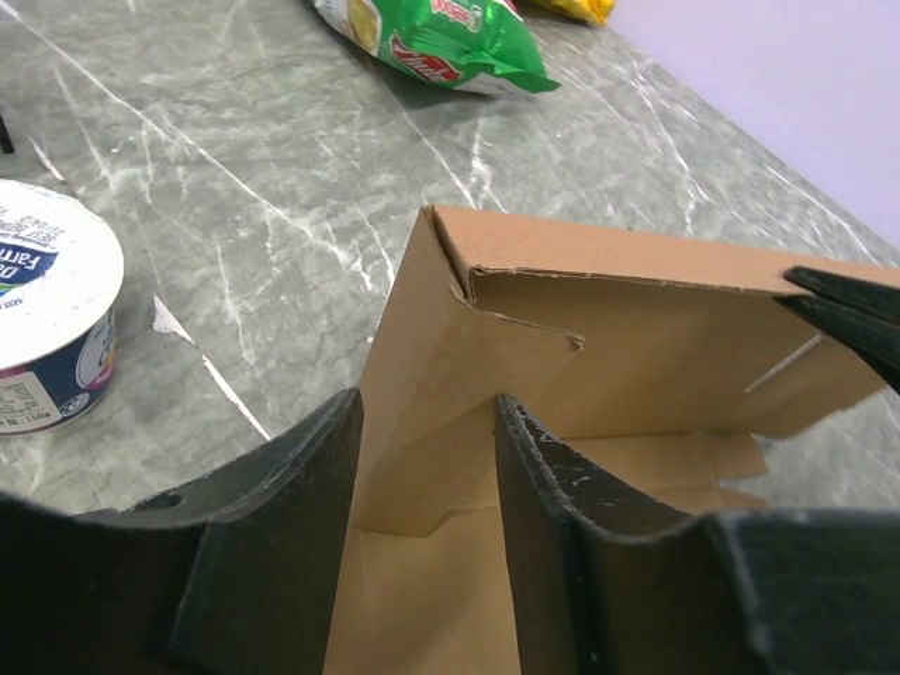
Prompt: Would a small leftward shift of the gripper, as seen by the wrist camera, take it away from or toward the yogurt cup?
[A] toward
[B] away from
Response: A

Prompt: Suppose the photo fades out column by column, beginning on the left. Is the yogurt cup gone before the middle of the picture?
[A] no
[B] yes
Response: B

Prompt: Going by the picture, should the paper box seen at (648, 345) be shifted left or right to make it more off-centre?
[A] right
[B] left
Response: A

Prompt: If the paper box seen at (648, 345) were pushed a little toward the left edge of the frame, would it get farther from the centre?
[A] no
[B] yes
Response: A

